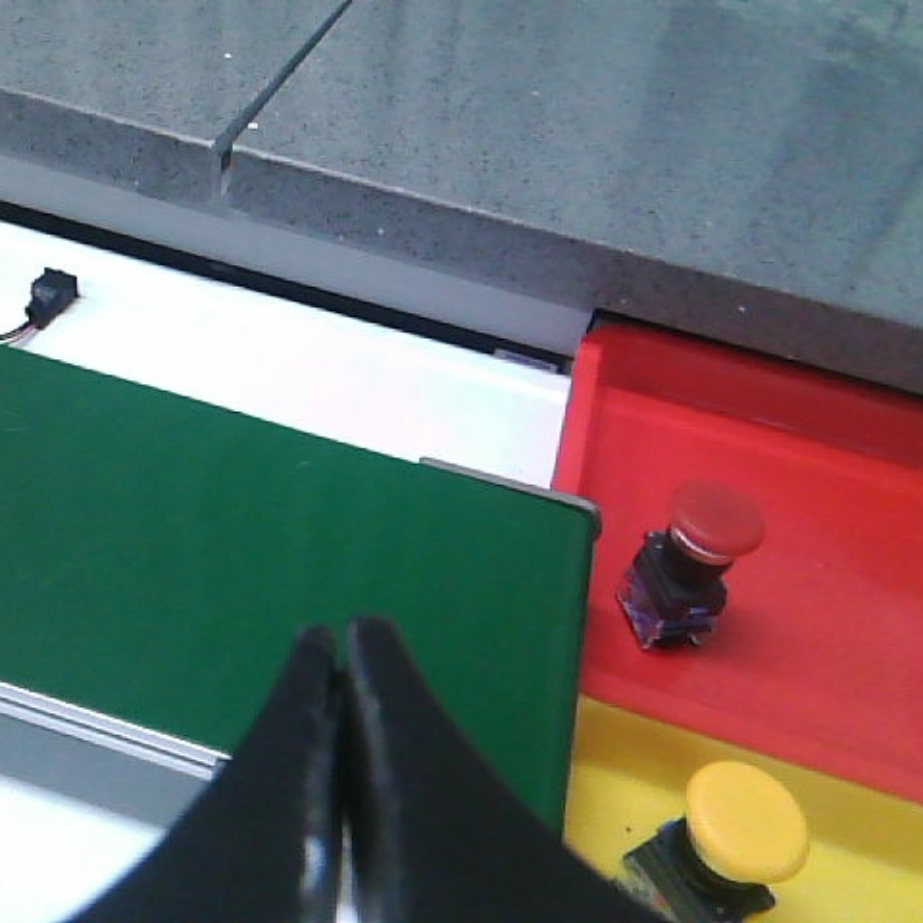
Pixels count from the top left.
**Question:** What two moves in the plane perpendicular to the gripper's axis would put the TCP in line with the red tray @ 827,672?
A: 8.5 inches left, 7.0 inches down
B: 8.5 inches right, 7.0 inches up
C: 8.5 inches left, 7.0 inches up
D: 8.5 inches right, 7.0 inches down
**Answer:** D

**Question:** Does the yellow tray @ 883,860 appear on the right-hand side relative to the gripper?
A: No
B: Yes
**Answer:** B

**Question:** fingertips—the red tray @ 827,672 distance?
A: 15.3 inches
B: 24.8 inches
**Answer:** A

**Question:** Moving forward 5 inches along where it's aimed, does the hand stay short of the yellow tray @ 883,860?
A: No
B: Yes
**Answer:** B

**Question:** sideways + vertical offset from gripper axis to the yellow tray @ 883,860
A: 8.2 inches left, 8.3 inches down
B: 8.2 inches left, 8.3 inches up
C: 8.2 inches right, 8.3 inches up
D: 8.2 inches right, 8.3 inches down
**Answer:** D

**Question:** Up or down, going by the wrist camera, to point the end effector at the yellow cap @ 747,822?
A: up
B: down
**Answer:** B

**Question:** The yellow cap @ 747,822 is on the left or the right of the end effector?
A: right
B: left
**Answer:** A

